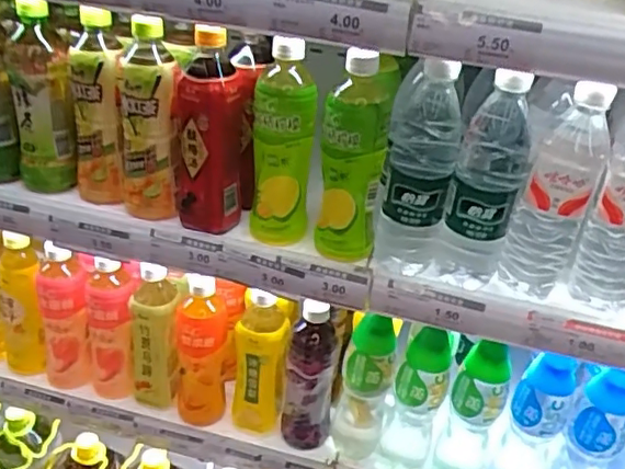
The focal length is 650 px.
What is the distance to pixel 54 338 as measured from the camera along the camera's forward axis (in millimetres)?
910

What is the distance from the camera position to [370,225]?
702 mm

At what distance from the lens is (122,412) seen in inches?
35.42

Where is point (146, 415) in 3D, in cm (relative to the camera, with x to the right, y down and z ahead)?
(-22.9, 25.0, 89.4)

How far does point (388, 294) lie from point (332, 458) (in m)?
0.312

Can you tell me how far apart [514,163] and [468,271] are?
0.425ft

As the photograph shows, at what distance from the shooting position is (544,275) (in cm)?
66.4

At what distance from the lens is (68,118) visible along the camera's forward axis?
73.5 centimetres

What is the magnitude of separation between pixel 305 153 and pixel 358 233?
10.2 centimetres

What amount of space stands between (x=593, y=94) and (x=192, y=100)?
37.9cm

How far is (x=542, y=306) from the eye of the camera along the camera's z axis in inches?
25.66

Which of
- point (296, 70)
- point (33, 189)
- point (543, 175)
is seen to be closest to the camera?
point (543, 175)

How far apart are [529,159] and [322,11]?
24.3cm

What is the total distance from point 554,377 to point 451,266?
0.183 meters

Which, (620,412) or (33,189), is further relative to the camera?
(33,189)

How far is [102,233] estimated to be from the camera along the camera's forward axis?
741 mm

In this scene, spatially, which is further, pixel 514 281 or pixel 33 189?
pixel 33 189

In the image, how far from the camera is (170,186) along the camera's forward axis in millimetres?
730

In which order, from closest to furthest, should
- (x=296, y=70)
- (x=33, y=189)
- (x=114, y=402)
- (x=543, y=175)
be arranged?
(x=543, y=175)
(x=296, y=70)
(x=33, y=189)
(x=114, y=402)

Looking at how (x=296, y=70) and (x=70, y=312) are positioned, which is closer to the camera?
(x=296, y=70)

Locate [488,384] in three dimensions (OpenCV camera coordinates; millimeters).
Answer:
(203, 172, 747)

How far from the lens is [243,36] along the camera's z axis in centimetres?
67.4

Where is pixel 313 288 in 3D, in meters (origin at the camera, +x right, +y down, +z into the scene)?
(0.001, 0.059, 0.701)
